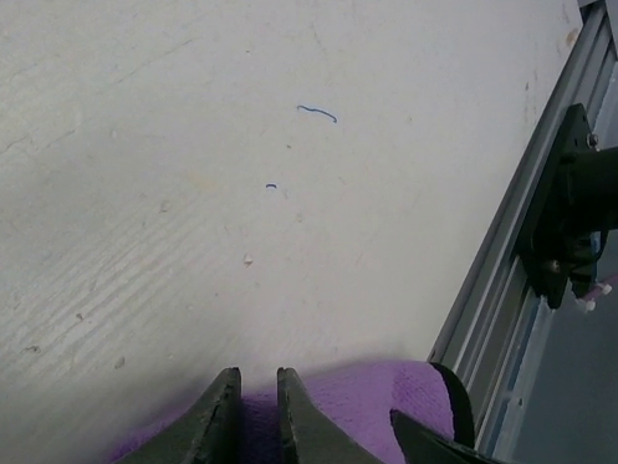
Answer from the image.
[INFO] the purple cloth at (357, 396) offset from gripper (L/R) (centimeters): 4 right
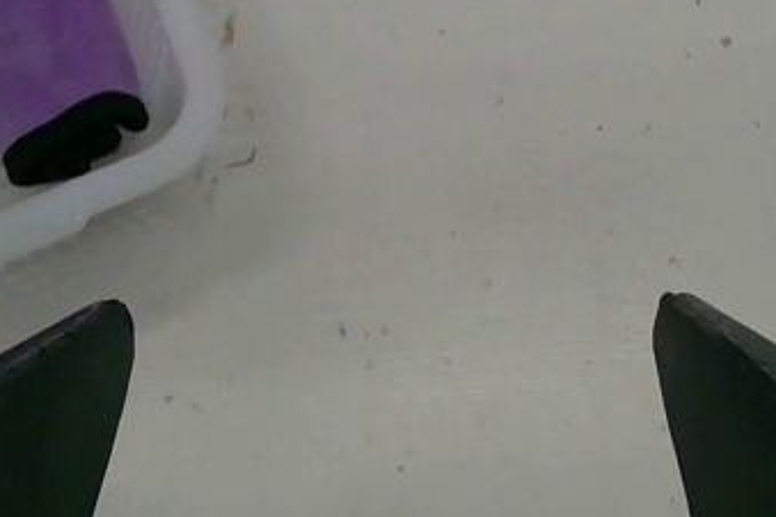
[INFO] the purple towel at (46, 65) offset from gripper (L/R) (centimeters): 15 left
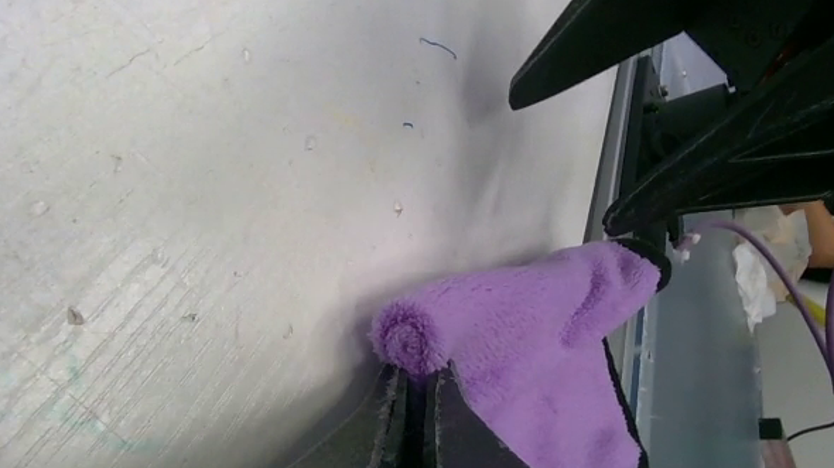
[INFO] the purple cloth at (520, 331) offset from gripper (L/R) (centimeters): 3 right
